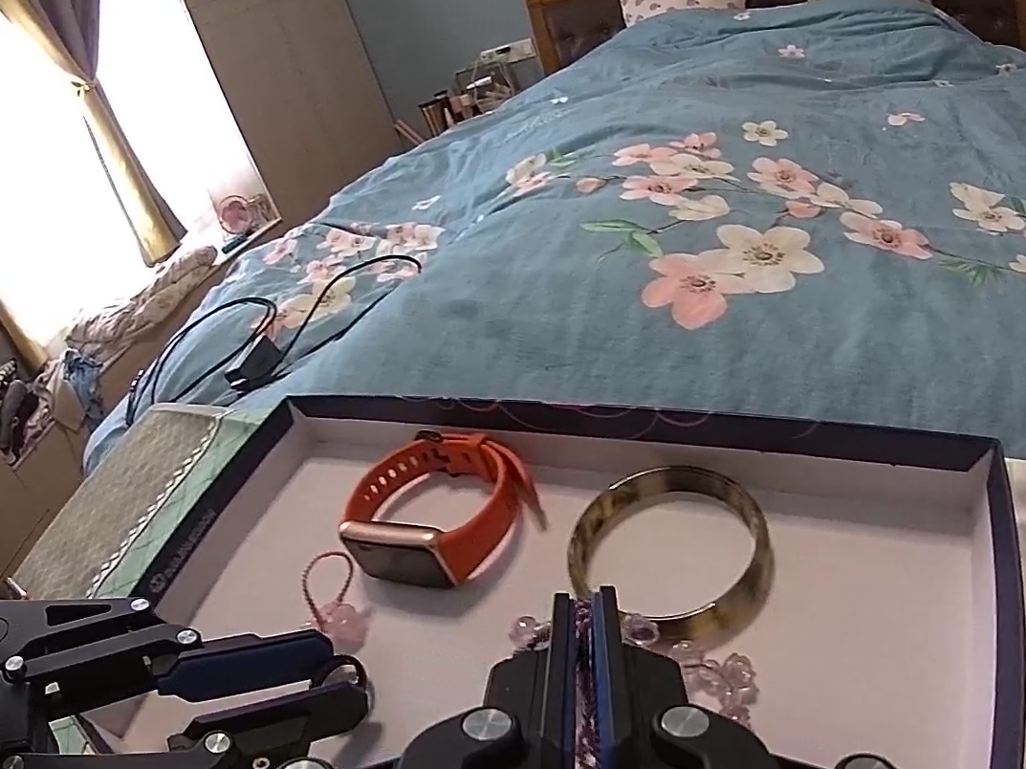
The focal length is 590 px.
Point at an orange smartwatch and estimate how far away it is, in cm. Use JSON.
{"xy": [427, 557], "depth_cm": 18.2}
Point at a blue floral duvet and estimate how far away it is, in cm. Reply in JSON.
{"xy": [847, 208], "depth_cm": 47.6}
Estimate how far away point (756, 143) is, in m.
0.62
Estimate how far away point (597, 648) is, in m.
0.10
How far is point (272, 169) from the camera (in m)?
1.97
